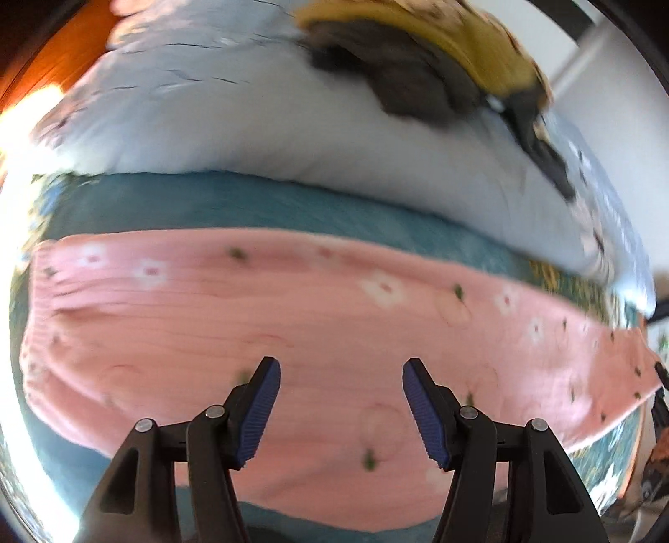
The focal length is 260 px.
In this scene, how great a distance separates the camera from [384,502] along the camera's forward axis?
7.85 inches

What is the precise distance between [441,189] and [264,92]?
0.311 metres

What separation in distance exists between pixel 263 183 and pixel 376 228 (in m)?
0.165

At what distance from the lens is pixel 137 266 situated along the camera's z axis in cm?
20.7

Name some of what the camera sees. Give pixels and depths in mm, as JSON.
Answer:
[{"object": "teal floral bedspread", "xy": [234, 209], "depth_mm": 305}, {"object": "pink flowered garment", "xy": [293, 326], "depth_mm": 235}, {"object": "pale blue flowered pillow", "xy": [251, 125], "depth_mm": 290}]

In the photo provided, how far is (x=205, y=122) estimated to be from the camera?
27.3 cm

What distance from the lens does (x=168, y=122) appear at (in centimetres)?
25.7

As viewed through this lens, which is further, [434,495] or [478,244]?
[478,244]

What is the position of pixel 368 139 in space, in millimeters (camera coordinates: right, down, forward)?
(43, -202, 300)

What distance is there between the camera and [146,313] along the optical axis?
20.0cm

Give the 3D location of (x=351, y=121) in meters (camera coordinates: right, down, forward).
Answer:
(0.021, -0.240, 0.308)

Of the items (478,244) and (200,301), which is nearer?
(200,301)

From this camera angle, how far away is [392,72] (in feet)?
0.922

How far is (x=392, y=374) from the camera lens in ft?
0.779

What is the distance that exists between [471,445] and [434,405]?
0.022m

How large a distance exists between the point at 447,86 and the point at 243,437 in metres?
0.472

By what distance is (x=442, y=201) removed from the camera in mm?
317
